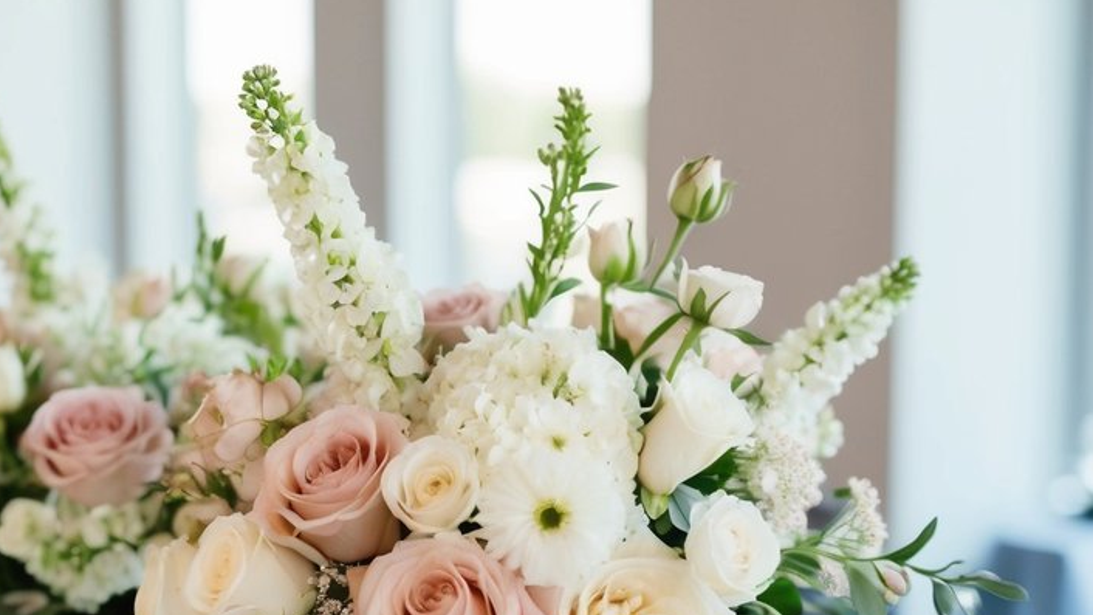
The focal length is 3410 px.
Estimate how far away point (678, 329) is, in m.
1.592
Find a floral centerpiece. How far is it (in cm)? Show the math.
Pixel: (531, 488)
Edge pixels: (169, 482), (1013, 587)
Span in the image = sqrt((1013 - 169)^2 + (587 - 482)^2) = 851 px
Actual span ≈ 38.4 cm
Distance = focal length * actual span / span in the image = 3410 * 38.4 / 851 = 153.9 cm
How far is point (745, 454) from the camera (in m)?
1.574
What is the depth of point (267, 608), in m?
1.538
